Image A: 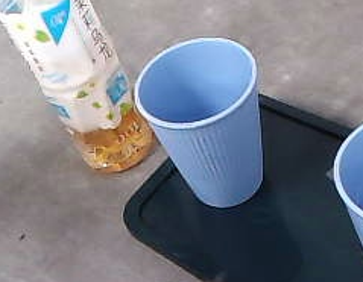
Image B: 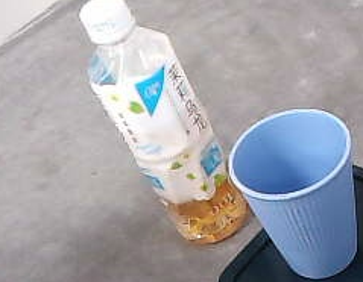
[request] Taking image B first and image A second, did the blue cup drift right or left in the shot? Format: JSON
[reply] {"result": "left"}
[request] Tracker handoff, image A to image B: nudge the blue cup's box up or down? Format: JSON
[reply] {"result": "down"}
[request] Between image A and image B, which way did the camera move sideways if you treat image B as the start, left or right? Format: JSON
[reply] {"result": "right"}
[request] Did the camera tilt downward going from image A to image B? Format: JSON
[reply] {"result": "no"}
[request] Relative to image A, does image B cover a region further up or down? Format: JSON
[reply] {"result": "up"}
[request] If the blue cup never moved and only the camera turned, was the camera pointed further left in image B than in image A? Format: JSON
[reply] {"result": "yes"}
